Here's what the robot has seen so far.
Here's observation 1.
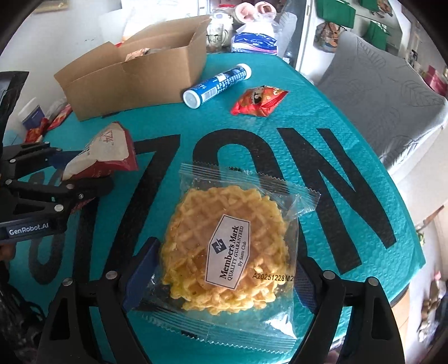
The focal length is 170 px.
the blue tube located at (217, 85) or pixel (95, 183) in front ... pixel (95, 183)
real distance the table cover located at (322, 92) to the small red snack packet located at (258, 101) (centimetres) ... 19.3
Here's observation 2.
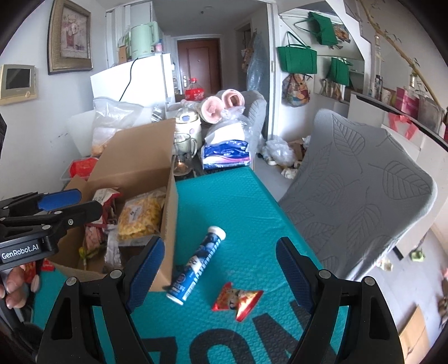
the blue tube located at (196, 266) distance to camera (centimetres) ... 24.1
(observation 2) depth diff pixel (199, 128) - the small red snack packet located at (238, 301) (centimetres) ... 37.9
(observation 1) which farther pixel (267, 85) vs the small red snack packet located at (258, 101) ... pixel (267, 85)
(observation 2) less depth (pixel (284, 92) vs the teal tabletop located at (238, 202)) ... teal tabletop located at (238, 202)
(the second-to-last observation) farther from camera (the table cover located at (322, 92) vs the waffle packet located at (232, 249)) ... table cover
